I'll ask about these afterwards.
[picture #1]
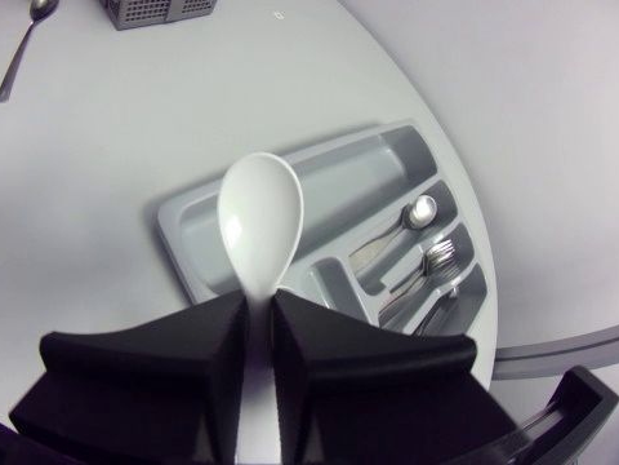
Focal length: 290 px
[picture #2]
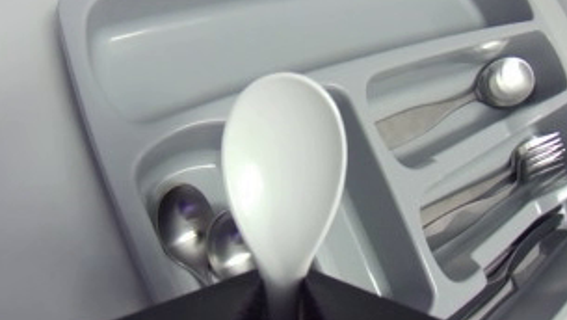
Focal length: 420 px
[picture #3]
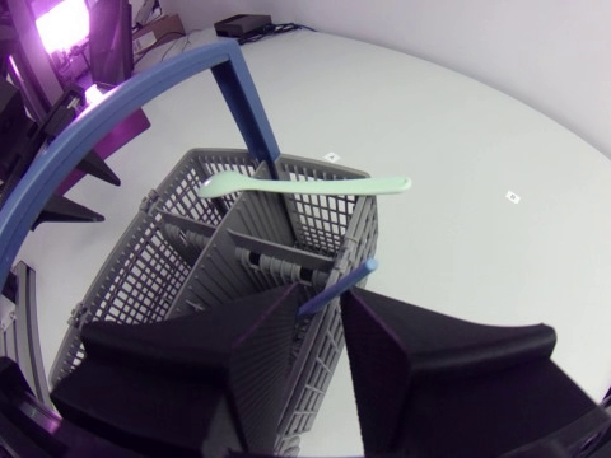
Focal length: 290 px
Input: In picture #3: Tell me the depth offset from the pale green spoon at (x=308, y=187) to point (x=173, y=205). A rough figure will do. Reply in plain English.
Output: The front-to-back separation from the pale green spoon at (x=308, y=187) back to point (x=173, y=205) is 4 centimeters.
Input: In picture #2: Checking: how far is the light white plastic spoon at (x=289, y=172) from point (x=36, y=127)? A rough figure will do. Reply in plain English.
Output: The Euclidean distance from the light white plastic spoon at (x=289, y=172) to point (x=36, y=127) measures 15 centimeters.
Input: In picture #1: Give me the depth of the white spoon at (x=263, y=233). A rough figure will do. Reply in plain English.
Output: In camera coordinates, the white spoon at (x=263, y=233) has a depth of 10 centimeters.
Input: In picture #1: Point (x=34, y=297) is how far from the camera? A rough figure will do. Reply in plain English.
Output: Point (x=34, y=297) lies at roughly 14 centimeters from the camera.
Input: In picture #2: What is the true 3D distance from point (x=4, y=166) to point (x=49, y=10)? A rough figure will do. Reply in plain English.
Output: The direct distance between point (x=4, y=166) and point (x=49, y=10) works out to 9 centimeters.
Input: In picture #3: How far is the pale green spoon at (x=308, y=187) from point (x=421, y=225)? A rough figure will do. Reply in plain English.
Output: From the pale green spoon at (x=308, y=187) to point (x=421, y=225) it is 16 centimeters.
